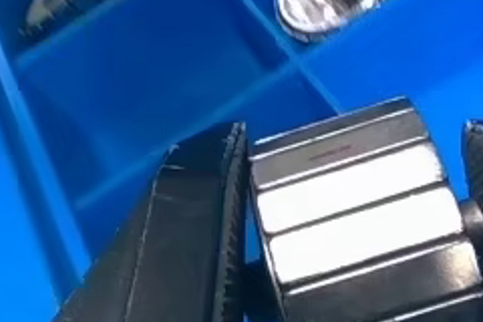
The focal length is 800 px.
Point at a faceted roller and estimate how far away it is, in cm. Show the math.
Position in the image: (365, 250)
Edge pixels: (271, 285), (480, 233)
Apparent size = √((480 − 271)² + (285 − 233)²) = 215 px
Physical size ≈ 2.4 cm
Depth = focal length × physical size ÷ apparent size = 800 × 2.4 ÷ 215 = 8.9 cm
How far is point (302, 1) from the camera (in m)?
0.20
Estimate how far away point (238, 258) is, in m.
0.08
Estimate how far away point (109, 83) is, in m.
0.20
